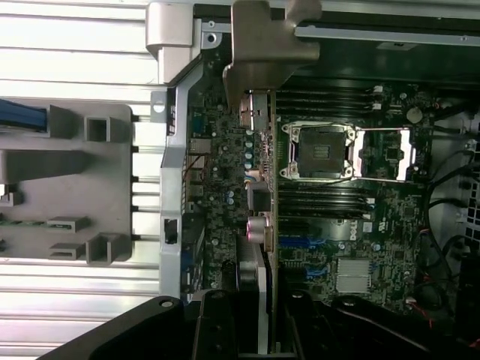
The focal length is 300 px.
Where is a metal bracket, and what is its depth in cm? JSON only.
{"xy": [267, 50], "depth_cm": 9.3}
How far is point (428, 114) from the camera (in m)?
0.367
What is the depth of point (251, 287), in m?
0.118
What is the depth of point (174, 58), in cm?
21.6
